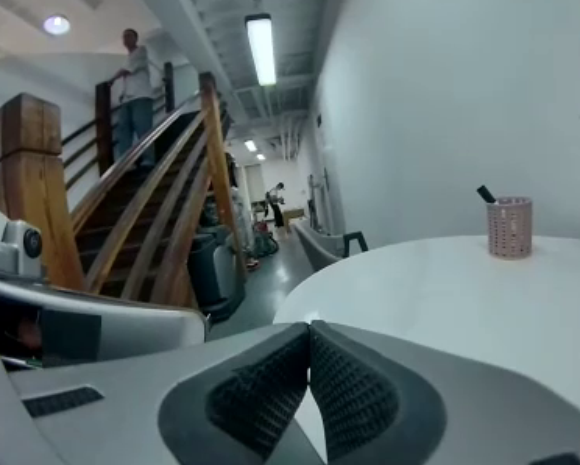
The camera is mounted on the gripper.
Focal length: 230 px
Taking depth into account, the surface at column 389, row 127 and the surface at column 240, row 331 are 5.6 ft apart.
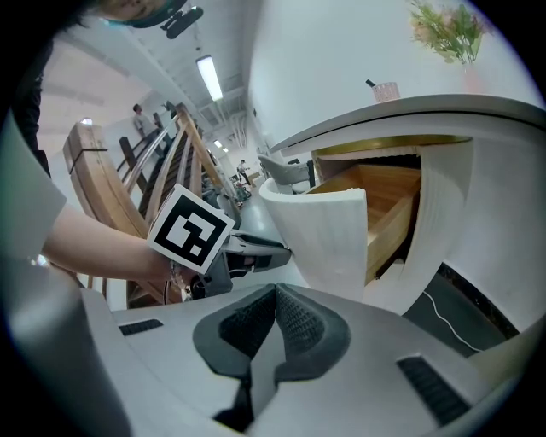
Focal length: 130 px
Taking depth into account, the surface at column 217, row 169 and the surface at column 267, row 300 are 8.8 ft apart.
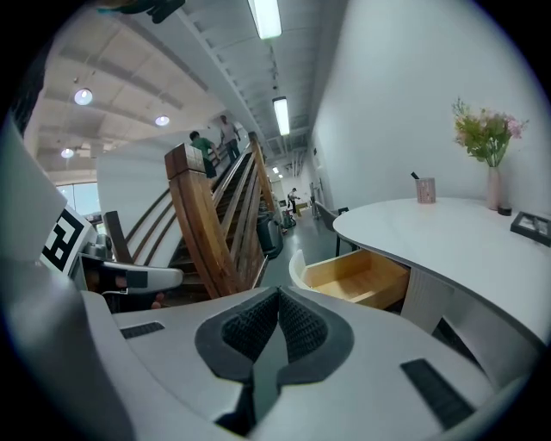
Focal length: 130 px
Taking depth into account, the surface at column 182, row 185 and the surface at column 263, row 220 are 4.9 ft apart.
